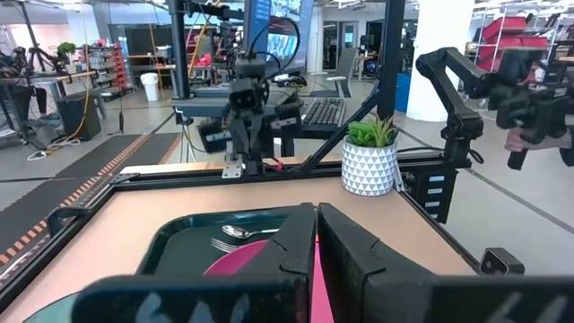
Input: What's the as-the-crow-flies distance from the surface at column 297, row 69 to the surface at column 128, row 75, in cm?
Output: Roughly 413.8 cm.
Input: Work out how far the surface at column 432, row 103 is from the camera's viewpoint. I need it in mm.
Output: Roughly 3534 mm.
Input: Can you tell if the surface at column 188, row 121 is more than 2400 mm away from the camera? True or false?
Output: False.
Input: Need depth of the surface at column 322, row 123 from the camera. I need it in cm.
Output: Roughly 101.6 cm.
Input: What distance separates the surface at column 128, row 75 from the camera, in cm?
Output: Roughly 454.5 cm.
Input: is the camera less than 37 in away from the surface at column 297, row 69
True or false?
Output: False.
